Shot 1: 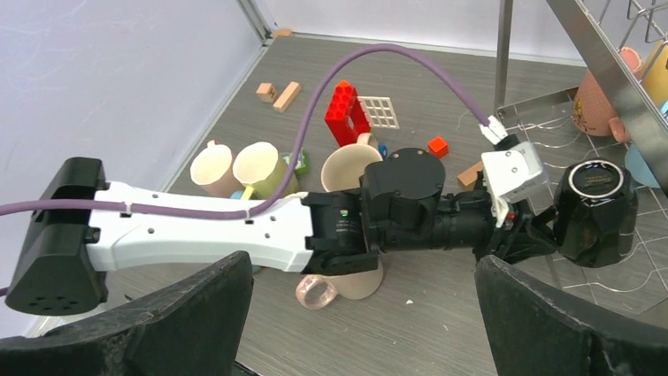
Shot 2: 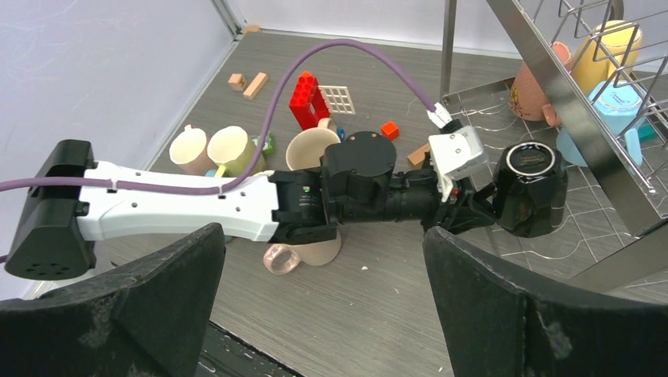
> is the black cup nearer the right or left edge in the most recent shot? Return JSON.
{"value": "right"}
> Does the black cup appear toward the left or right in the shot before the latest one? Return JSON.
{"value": "right"}
